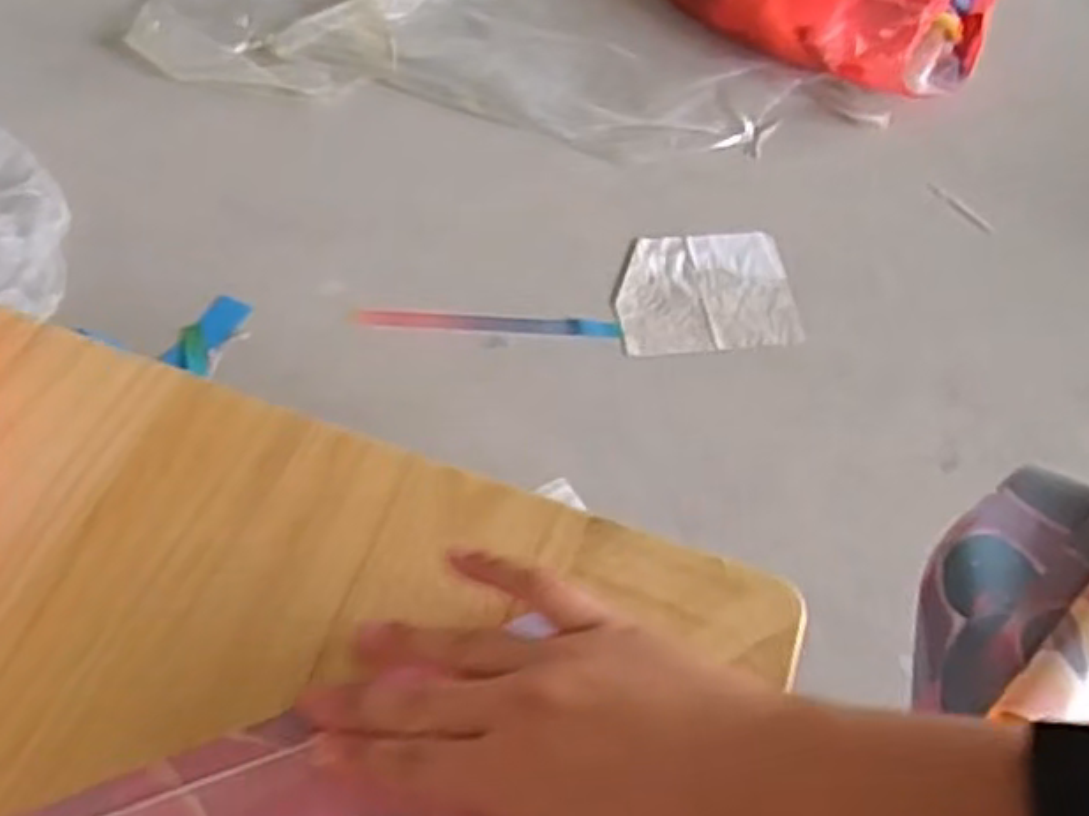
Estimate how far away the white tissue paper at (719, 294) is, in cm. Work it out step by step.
Edges: (612, 300), (791, 287)
Real size: about 19.3 cm
Apparent size = sqrt((791 - 612)^2 + (300 - 287)^2) = 179 px
Focal length: about 1130 px
Distance from the camera = focal length * real size / apparent size = 1130 * 19.3 / 179 = 121.8 cm
